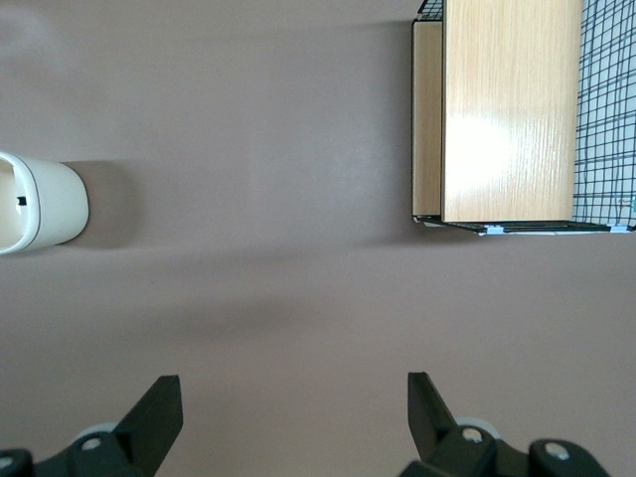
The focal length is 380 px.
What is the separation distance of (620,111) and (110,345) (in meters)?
0.753

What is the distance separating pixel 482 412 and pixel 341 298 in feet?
1.023

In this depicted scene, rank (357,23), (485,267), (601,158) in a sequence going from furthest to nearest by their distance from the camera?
(485,267) → (357,23) → (601,158)

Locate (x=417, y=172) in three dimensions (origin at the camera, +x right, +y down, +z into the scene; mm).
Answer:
(146, -102, 585)

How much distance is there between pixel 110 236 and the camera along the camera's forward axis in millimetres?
604

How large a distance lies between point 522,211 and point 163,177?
509 millimetres

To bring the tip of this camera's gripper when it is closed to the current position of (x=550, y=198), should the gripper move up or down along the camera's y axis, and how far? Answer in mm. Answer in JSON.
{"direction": "up", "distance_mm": 102}

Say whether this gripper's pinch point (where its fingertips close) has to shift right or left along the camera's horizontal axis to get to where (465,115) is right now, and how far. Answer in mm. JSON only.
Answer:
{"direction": "right", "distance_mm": 173}

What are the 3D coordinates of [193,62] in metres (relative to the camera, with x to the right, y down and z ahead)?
(-0.197, -0.270, 0.579)

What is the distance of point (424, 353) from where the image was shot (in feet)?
2.067

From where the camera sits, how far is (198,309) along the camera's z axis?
618 mm

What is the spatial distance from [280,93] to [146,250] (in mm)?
325

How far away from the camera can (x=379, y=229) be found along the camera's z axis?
0.608 metres

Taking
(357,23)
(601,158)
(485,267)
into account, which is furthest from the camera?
(485,267)

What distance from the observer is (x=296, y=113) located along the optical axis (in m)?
0.589

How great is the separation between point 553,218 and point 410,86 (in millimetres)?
286

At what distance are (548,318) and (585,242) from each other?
137 mm

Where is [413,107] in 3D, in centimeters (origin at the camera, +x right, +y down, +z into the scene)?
(13.9, -20.0, 58.1)

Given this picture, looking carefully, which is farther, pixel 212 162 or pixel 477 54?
pixel 212 162

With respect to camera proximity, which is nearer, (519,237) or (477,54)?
(477,54)

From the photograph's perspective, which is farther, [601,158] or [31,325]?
[31,325]

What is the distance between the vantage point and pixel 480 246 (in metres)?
0.613

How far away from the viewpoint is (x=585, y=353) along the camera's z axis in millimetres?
634

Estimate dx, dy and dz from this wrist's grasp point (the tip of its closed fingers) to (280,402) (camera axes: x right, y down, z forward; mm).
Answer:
(-60, 219, 480)

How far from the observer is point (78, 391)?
629 millimetres

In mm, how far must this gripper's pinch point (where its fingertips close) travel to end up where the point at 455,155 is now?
361

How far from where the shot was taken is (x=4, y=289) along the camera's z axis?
611 millimetres
